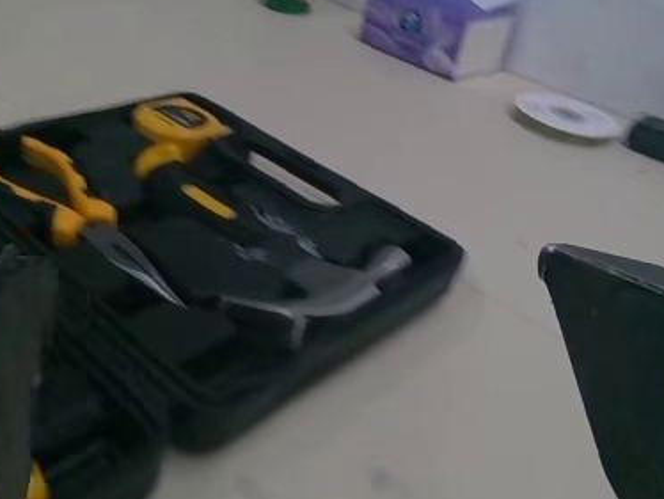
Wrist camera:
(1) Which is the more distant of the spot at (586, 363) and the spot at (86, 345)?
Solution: the spot at (86, 345)
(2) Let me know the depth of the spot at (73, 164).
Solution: approx. 358 millimeters
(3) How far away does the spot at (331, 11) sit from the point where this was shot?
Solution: approx. 790 millimeters
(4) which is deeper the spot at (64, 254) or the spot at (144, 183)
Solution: the spot at (144, 183)
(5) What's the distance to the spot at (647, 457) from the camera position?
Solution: approx. 82 millimeters
